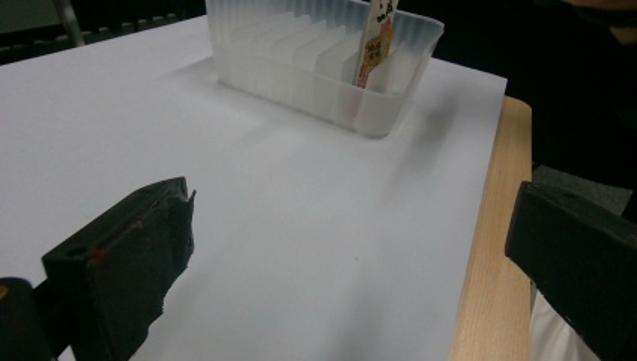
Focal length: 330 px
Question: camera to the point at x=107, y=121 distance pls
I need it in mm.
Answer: 296 millimeters

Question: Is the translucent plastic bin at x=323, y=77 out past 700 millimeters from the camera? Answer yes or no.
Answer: no

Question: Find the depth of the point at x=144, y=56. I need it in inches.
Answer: 16.1 inches

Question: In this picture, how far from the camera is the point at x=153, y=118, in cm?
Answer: 30.9 centimeters

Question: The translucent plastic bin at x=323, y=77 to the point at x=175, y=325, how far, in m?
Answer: 0.231 meters

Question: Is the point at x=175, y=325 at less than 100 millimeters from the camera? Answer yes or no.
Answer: no

